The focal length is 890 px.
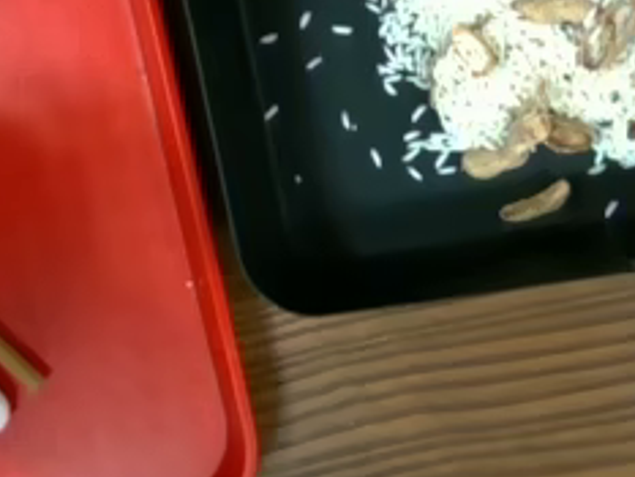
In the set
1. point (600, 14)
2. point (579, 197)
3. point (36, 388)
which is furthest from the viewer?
point (36, 388)

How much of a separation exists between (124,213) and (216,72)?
7.3 cm

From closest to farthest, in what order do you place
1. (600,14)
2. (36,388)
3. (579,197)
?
(600,14) → (579,197) → (36,388)

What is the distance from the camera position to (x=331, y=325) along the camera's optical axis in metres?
0.34

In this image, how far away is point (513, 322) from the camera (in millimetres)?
335

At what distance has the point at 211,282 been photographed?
12.94 inches

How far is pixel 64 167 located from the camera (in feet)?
1.12

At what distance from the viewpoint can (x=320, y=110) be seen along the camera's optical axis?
0.32m

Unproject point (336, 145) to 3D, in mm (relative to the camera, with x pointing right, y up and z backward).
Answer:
(6, 34, -327)

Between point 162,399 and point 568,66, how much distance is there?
7.92 inches

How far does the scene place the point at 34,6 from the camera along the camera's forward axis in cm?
32.9

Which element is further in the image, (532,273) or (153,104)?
(153,104)

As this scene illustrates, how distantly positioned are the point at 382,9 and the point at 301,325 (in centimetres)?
12.3

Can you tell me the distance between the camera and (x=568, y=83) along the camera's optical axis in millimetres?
306

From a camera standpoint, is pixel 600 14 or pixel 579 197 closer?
pixel 600 14

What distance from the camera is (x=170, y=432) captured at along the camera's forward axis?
362mm

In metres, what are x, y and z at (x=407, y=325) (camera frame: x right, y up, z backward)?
(0.034, -0.033, -0.341)

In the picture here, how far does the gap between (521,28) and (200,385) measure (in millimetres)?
182

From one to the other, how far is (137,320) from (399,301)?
0.363 ft

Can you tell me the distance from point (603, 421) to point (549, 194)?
0.298ft

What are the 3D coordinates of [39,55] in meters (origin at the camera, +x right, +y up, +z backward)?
(-0.107, 0.070, -0.333)

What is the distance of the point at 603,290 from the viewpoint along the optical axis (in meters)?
0.33
